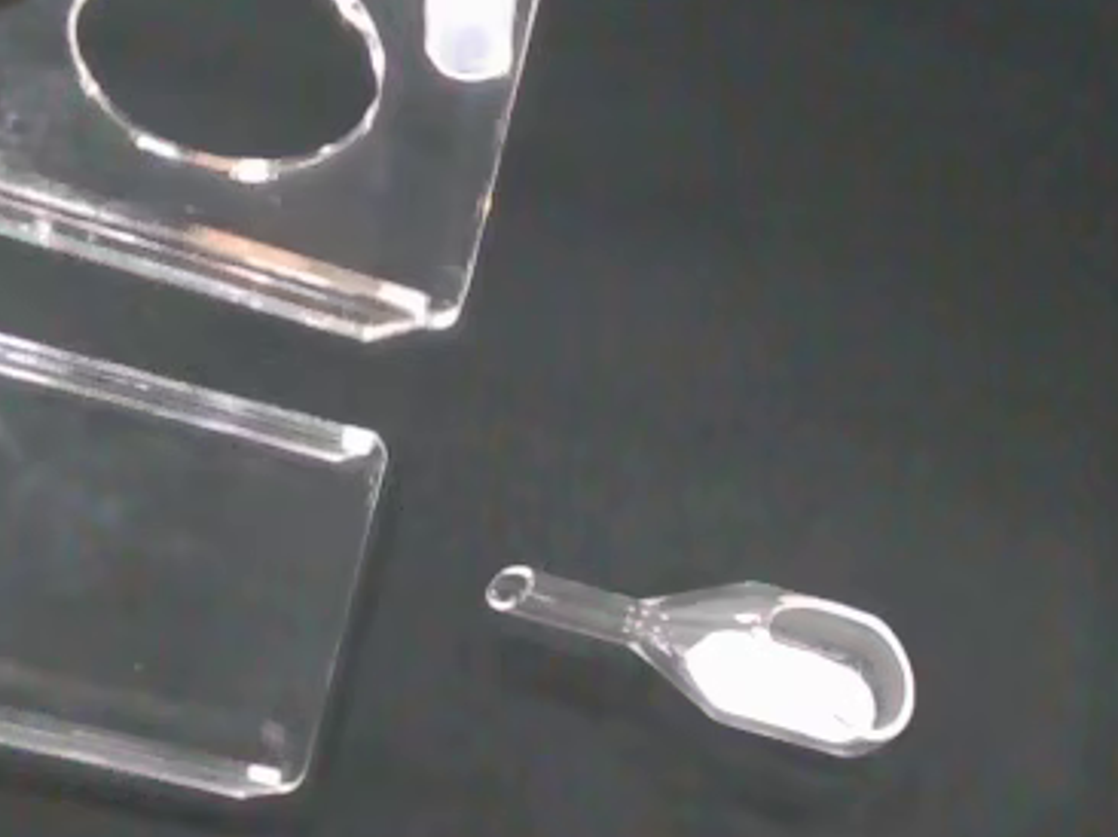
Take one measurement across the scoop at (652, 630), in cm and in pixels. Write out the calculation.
Real size ~ 10.8 cm
Edges: (490, 587), (915, 700)
Size in the image = sqrt((915 - 490)**2 + (700 - 587)**2) = 440 px
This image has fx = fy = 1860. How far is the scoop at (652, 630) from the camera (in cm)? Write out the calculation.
Depth = focal length * real size / size in the image = 1860 * 10.8 / 440 = 45.7 cm
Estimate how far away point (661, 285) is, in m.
0.511
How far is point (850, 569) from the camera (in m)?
0.485
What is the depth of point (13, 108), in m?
0.261
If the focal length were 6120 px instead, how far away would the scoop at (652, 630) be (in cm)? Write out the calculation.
Depth = focal length * real size / size in the image = 6120 * 10.8 / 440 = 150.2 cm
